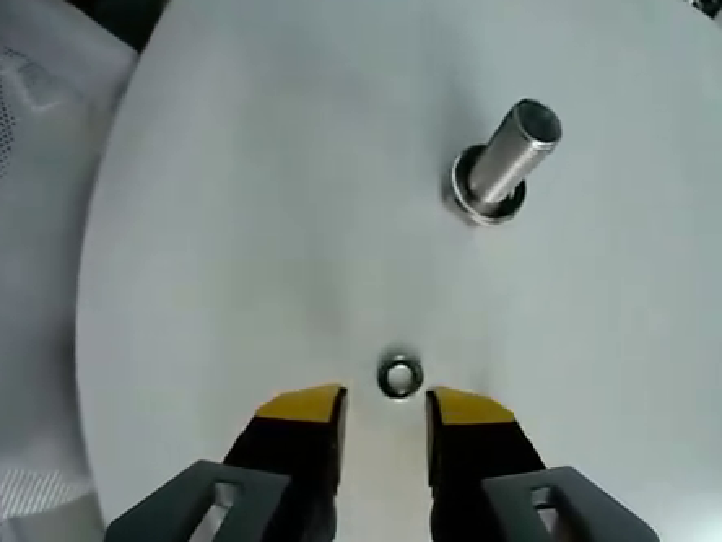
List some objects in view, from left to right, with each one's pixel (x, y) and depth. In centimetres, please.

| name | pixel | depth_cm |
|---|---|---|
| small metal nut | [400, 375] | 13.5 |
| metal bolt | [487, 181] | 12.7 |

